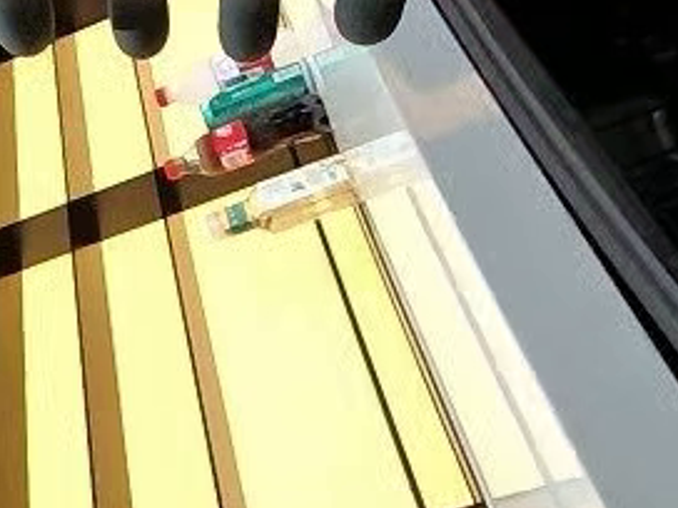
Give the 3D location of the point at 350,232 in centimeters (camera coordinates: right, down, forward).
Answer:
(1.1, -2.5, 95.5)

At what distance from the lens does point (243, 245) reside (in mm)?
966

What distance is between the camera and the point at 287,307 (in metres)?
0.921

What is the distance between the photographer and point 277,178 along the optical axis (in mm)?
954

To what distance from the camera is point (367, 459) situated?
834 mm

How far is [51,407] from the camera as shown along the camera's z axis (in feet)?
2.919

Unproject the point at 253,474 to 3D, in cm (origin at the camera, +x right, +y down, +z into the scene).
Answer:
(-9.0, 23.5, 83.9)

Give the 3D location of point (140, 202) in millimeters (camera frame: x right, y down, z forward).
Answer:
(-256, -68, 1008)

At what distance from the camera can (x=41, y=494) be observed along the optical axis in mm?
841

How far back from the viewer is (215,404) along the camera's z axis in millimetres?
873

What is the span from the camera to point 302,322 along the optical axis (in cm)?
91.0

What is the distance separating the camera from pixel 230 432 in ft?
2.821
